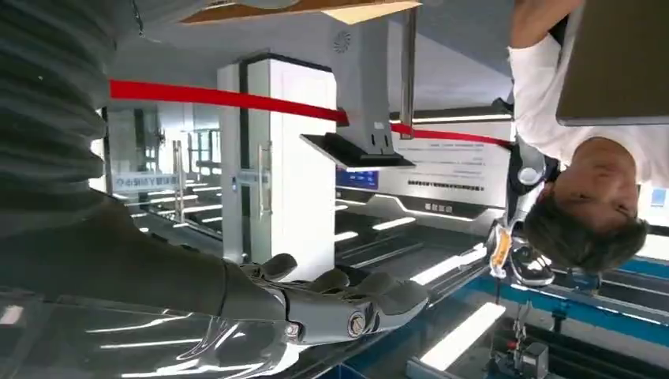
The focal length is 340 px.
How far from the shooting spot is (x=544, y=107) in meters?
0.790

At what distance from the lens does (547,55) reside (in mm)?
745

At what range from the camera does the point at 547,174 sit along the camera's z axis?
1690 mm

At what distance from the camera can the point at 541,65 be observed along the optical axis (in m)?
0.756

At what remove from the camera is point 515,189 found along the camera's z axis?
5.586ft

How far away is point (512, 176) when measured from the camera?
67.30 inches

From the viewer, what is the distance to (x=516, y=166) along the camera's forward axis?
5.526 feet

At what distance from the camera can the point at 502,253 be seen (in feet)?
6.489
